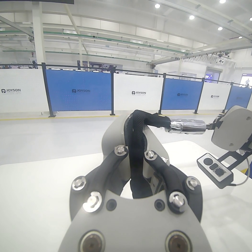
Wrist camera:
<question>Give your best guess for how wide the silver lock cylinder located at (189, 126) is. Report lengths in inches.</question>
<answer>~0.7 inches</answer>
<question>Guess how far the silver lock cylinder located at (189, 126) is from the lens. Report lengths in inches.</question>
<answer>~5.6 inches</answer>
